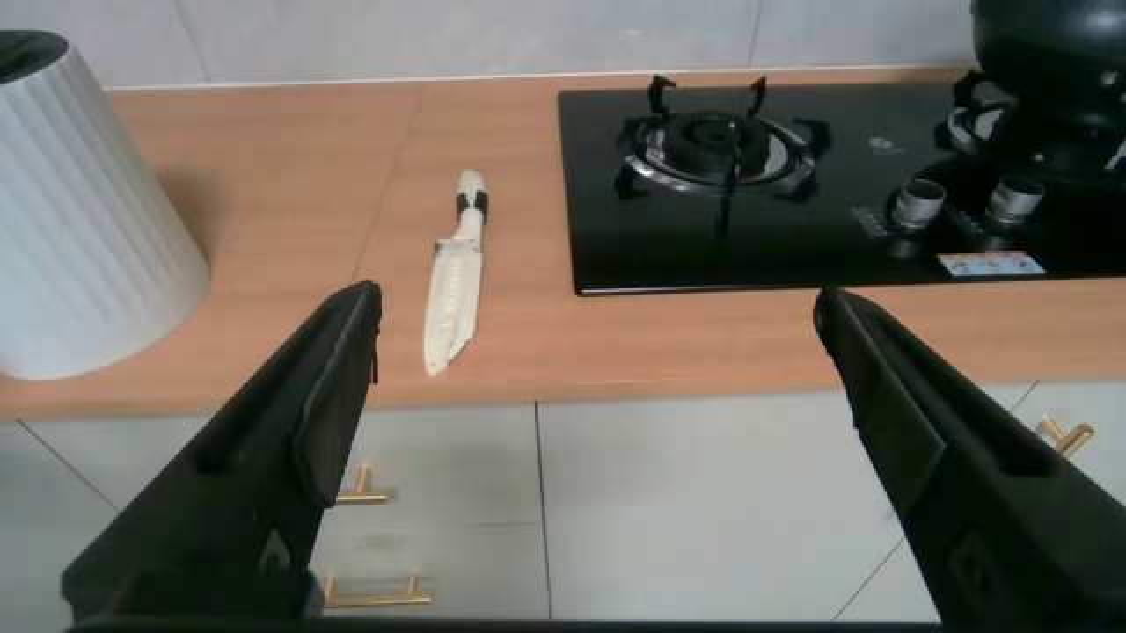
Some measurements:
Q: Quick check: width of the knife at (x=454, y=282)? Reply in plain English.
A: The width of the knife at (x=454, y=282) is 4.2cm.
Q: Is it the knife at (x=454, y=282) or the holder at (x=80, y=211) that's closer to the camera? Reply in plain English.
A: Comparing how far the knife at (x=454, y=282) and the holder at (x=80, y=211) are from the camera, the nearer is the holder.
